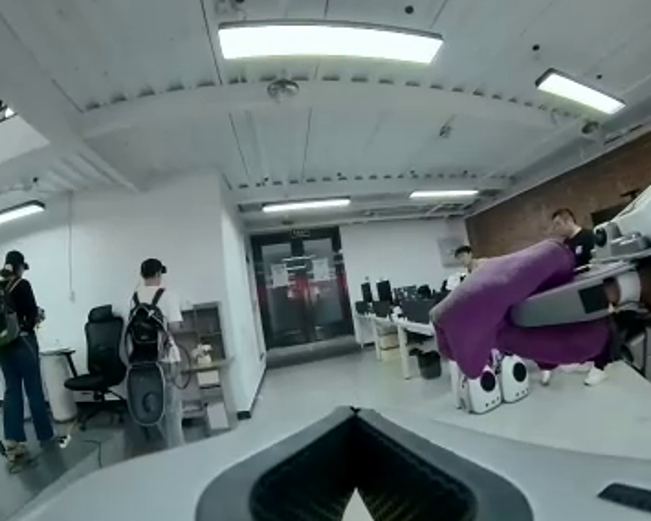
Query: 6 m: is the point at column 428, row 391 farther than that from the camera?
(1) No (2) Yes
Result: (1)
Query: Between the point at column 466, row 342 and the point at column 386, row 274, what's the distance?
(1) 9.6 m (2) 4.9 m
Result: (2)
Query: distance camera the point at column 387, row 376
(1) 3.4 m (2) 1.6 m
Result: (1)
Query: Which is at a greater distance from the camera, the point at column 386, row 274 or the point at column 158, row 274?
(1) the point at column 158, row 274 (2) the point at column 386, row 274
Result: (2)
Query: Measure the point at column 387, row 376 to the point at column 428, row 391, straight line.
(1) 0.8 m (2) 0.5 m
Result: (1)
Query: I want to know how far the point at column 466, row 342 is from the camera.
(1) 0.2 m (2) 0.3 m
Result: (1)
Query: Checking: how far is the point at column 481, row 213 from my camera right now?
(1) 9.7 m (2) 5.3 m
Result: (2)
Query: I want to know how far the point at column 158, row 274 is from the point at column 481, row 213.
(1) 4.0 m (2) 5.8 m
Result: (2)
